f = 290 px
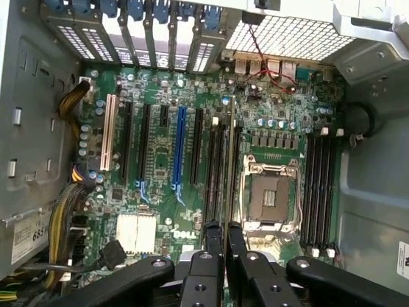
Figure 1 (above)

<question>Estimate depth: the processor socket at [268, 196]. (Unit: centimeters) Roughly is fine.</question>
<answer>approx. 36 cm</answer>
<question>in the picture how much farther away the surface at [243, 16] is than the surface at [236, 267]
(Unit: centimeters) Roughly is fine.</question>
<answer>approx. 11 cm</answer>
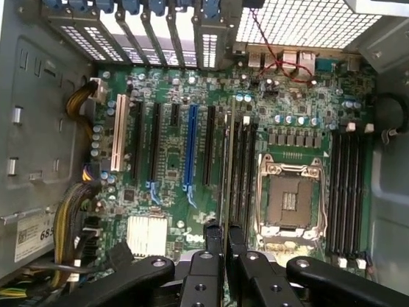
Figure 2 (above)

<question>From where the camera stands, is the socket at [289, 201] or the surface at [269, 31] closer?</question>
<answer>the surface at [269, 31]</answer>
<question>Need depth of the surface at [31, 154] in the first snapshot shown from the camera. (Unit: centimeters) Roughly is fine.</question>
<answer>approx. 24 cm</answer>
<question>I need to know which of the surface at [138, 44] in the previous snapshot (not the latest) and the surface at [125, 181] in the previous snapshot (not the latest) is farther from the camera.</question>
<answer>the surface at [125, 181] in the previous snapshot (not the latest)</answer>
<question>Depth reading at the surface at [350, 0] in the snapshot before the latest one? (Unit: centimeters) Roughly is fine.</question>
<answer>approx. 40 cm</answer>
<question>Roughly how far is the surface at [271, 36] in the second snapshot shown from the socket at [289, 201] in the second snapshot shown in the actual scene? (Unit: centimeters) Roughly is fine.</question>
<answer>approx. 18 cm</answer>
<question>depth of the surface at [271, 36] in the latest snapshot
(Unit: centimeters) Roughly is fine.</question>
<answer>approx. 28 cm</answer>
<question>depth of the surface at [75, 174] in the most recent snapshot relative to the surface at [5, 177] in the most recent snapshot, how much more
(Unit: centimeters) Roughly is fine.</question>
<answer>approx. 11 cm</answer>
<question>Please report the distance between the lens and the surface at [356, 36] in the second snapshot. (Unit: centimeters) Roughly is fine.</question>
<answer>approx. 27 cm</answer>
